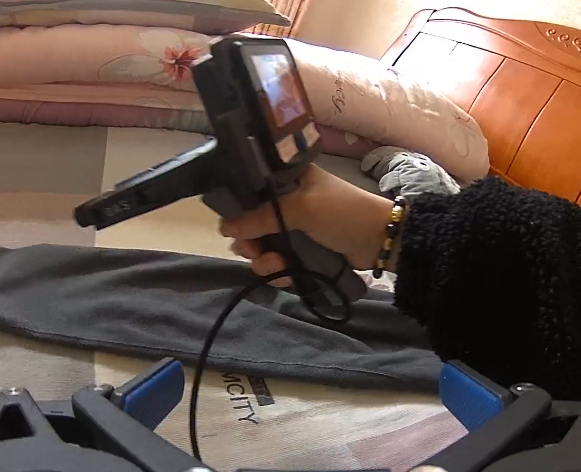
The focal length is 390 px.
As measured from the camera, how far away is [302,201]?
23.3cm

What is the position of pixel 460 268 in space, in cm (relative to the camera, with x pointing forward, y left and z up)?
(19.5, -9.0, -1.6)

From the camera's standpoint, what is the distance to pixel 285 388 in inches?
11.58

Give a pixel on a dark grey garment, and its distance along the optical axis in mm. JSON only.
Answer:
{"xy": [148, 304], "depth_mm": 315}

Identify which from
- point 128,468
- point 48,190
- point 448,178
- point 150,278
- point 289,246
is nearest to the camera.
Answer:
point 128,468

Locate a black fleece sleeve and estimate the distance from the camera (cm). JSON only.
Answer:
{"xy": [528, 283], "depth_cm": 18.5}

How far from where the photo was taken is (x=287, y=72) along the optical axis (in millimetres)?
228

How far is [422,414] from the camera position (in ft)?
0.995

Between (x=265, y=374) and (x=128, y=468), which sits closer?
(x=128, y=468)

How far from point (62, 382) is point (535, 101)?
4.467 feet

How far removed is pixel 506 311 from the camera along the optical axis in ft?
0.627

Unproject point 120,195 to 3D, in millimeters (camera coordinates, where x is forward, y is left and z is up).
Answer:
(221, 103, 26)

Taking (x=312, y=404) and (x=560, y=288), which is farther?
(x=312, y=404)

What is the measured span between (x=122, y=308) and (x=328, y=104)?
0.609 metres

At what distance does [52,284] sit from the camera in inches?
11.89

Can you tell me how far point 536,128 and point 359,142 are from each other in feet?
2.073

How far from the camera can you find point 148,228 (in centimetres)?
42.4

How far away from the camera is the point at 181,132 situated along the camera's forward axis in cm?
72.9

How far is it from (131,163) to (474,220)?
50.3 cm
